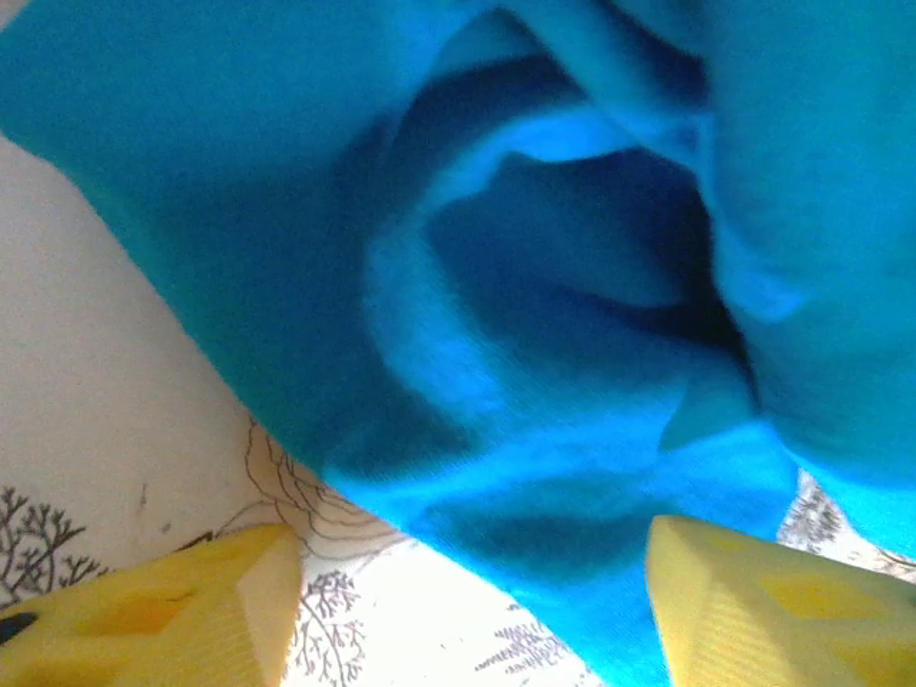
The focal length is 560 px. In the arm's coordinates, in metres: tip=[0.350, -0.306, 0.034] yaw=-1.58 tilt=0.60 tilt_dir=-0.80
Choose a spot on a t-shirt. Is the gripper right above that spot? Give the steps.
T-shirt: at (544, 286)
Where the gripper would land: (461, 538)
Gap right in the picture ~ 0.013 m
Gap up in the picture ~ 0.043 m
Picture right, in the arm's axes = (cos(yaw), sin(yaw)) = (cos(-1.58), sin(-1.58)) = (-0.009, -1.000)
Picture up, in the arm's axes = (-sin(yaw), cos(yaw)) = (1.000, -0.009)
Move = gap right * picture right + gap up * picture up = 0.013 * (-0.009, -1.000) + 0.043 * (1.000, -0.009) = (0.043, -0.013) m
Target = tip + move = (0.350, -0.306) + (0.043, -0.013) = (0.393, -0.319) m
Length of the move = sqrt(0.043**2 + (-0.013)**2) = 0.045 m
Lined up (within 0.02 m)? 0.045 >= 0.02, so no
